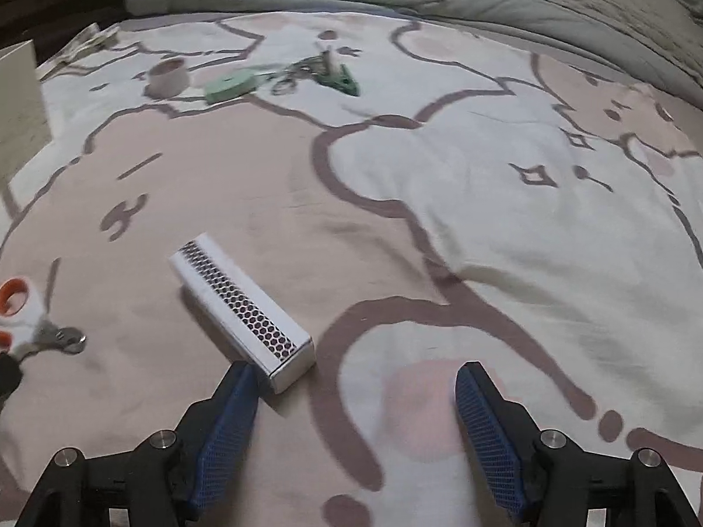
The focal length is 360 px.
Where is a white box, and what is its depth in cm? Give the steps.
Location: (244, 305)
Edges: (220, 329), (264, 292)
Span in the image = sqrt((264 - 220)**2 + (329 - 292)**2) = 57 px
Real span ~ 2.0 cm
Distance = focal length * real span / span in the image = 360 * 2.0 / 57 = 12.6 cm
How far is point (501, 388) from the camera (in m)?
0.120
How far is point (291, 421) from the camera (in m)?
0.110
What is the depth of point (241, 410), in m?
0.097
